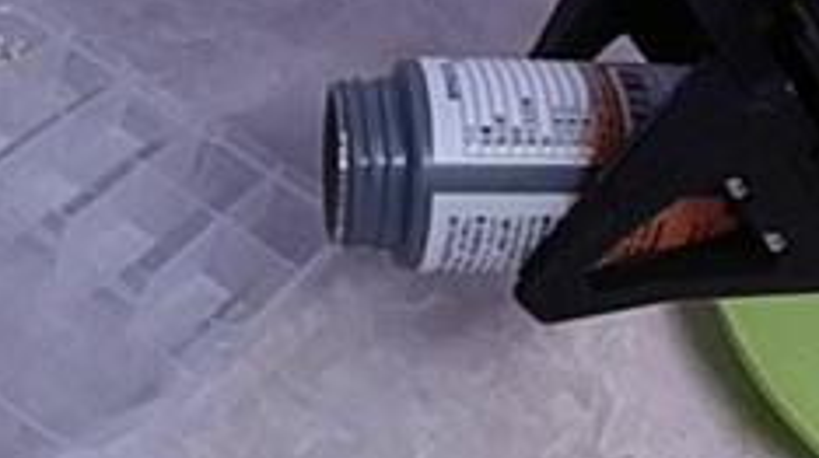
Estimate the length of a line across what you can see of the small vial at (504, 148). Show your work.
Real size ≈ 5.0 cm
Opposite edges: (504, 61), (504, 270)
Apparent size = 270 - 61 = 209 px
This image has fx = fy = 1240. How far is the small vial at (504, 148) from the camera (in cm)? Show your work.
Depth = focal length × real size / apparent size = 1240 × 5.0 / 209 = 29.7 cm
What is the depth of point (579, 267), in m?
0.28
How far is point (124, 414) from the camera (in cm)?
28.9
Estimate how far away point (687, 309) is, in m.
0.38
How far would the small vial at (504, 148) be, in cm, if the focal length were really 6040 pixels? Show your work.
Depth = focal length × real size / apparent size = 6040 × 5.0 / 209 = 144.5 cm
